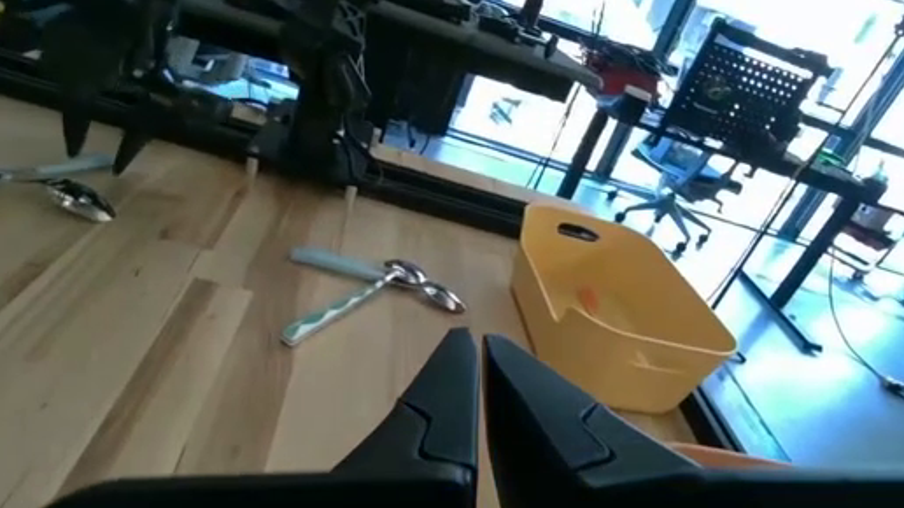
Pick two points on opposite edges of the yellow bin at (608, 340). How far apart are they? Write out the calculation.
Actual size ≈ 21.5 cm
Edge pixels: (524, 223), (685, 395)
Apparent size = √((685 − 524)² + (395 − 223)²) = 236 px
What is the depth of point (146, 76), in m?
0.47
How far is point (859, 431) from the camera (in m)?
2.26
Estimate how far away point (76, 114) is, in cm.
47.5
